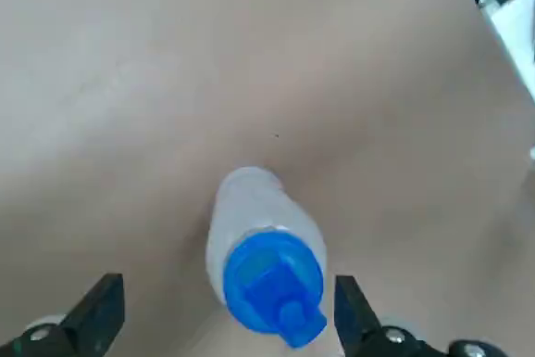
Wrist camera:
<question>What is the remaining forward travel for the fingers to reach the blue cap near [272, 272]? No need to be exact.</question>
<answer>6 centimetres</answer>
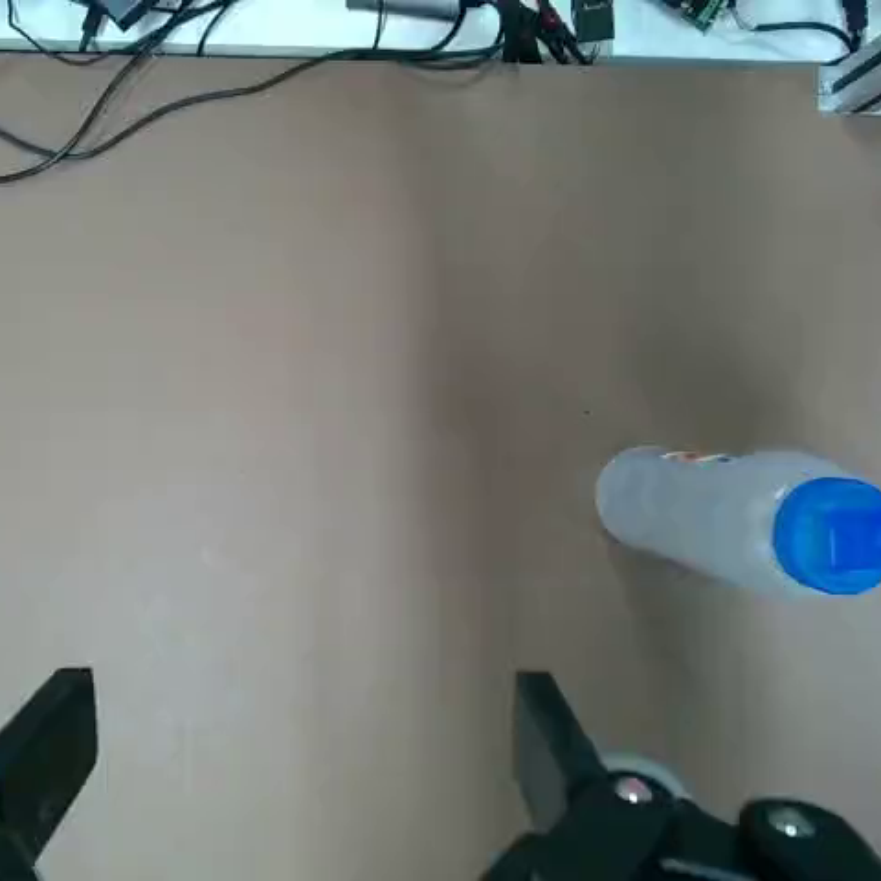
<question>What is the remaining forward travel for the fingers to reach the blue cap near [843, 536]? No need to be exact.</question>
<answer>22 centimetres</answer>
